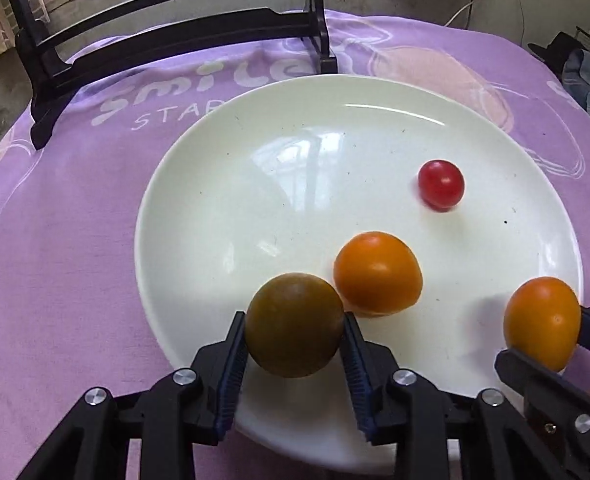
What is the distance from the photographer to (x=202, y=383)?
0.075 metres

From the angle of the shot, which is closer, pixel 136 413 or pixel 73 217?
pixel 136 413

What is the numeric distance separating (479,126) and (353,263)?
166 millimetres

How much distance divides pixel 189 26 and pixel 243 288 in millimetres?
296

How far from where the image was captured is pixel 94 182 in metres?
0.194

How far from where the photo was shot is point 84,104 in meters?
0.280

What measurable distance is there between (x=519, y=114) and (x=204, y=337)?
35.1 cm

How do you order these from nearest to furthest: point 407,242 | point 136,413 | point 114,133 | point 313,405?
point 136,413, point 313,405, point 407,242, point 114,133

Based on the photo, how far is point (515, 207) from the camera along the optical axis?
166 mm

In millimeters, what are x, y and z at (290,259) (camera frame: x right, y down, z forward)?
(-2, 10, 157)

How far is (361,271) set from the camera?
0.393ft

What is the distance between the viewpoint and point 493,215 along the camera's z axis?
0.550 ft

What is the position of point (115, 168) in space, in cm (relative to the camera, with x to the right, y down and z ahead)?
(-14.0, -5.7, 20.1)

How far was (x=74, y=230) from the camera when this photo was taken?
0.172m

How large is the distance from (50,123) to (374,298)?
0.399 m

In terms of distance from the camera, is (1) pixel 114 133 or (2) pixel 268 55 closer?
(1) pixel 114 133

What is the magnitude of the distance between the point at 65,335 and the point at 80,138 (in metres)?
0.199

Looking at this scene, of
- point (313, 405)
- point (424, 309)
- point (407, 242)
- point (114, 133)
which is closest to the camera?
point (313, 405)

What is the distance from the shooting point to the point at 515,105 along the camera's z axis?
24.3cm

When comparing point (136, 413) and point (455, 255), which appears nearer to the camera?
point (136, 413)

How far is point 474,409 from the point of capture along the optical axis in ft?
0.203

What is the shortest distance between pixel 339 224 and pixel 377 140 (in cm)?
8.1

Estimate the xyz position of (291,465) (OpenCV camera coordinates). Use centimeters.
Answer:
(-0.1, 9.9, 10.5)
